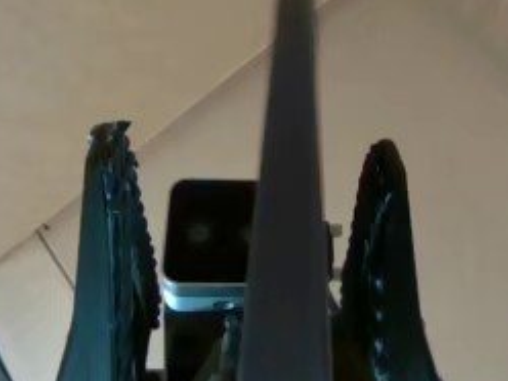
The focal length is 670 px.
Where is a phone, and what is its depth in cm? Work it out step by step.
Location: (212, 203)
Opposite edges: (200, 311), (214, 180)
Apparent span = √((214 - 200)² + (311 - 180)²) = 132 px
Physical span ≈ 4.8 cm
Depth = focal length × physical span / apparent span = 670 × 4.8 / 132 = 24.4 cm
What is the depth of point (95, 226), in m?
0.13
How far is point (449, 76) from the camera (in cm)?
88.4
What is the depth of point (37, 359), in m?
0.99
